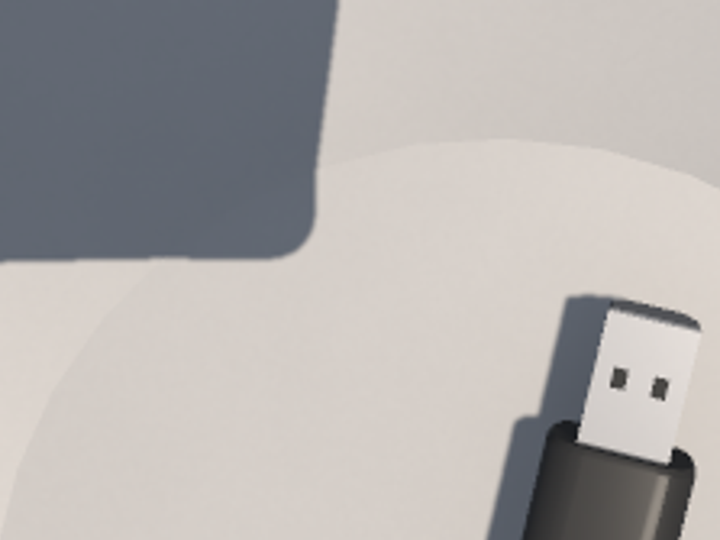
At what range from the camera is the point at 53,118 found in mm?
128

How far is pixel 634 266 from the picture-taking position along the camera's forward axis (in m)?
0.126

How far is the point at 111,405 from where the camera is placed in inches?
5.41

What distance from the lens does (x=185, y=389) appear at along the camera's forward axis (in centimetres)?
13.6

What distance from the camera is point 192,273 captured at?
0.134 meters

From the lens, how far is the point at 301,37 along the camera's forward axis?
124 mm

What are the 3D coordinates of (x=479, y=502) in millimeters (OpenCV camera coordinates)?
(11, 21, 131)

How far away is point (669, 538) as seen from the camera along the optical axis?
0.392 feet

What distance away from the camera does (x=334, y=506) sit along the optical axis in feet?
0.440
